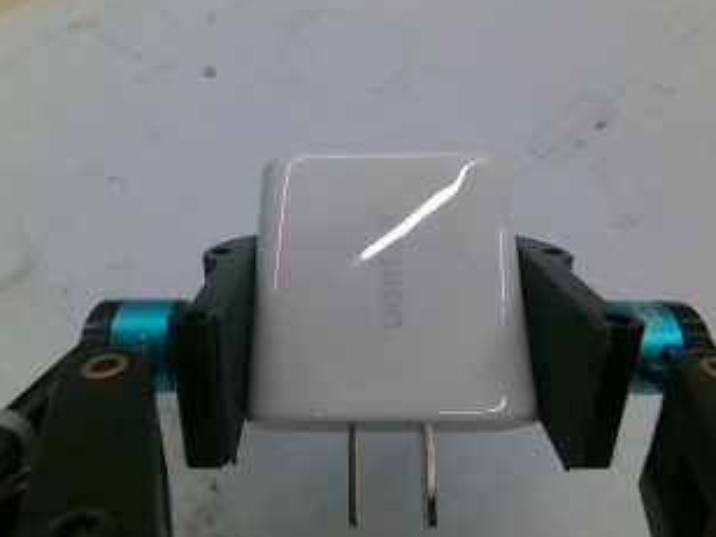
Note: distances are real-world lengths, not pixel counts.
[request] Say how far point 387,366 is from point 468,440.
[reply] 6.2cm.
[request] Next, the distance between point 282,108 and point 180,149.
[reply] 3.9cm.
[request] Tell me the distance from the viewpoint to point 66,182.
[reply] 16.6cm.
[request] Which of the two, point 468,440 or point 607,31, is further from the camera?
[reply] Point 607,31.
